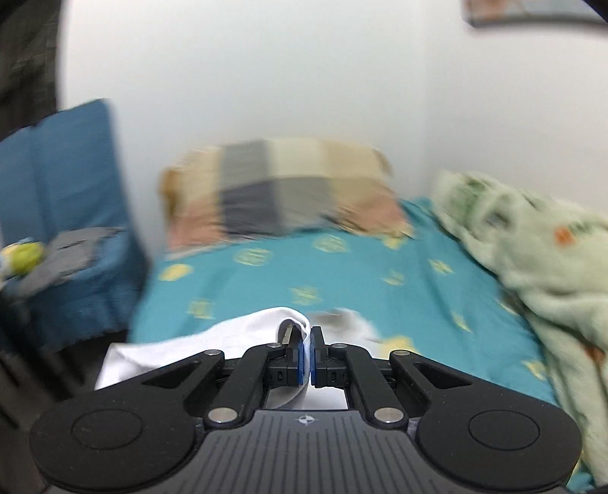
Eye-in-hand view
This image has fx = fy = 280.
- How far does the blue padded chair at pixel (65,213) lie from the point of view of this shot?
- Approximately 791 mm
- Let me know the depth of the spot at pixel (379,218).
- Approximately 687 mm
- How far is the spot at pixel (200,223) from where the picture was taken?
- Approximately 709 mm
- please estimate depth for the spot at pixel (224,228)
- Approximately 696 mm
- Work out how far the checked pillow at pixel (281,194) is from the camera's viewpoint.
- Approximately 720 mm
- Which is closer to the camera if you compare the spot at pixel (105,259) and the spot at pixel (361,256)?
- The spot at pixel (361,256)
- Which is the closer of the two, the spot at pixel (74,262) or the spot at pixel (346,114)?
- The spot at pixel (74,262)
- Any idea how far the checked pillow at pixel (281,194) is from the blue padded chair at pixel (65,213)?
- Approximately 836 mm
